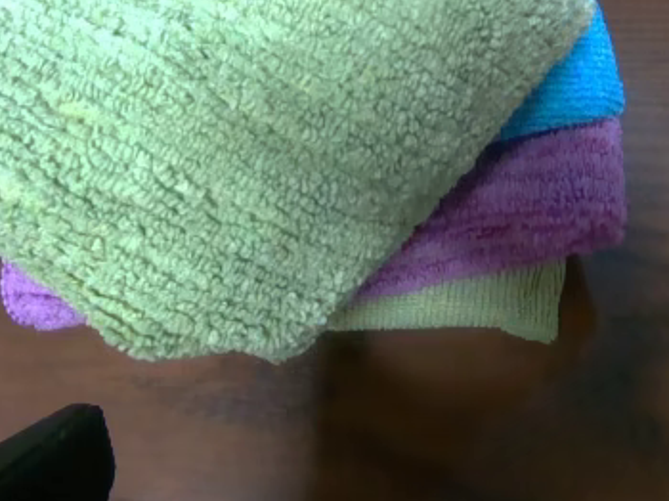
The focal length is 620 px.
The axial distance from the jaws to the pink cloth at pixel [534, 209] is 65 mm.
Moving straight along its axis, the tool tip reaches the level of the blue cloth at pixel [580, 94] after 71 mm.
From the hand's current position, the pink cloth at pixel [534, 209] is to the right.
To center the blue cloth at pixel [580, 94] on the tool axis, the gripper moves 46 mm to the right and 33 mm up.
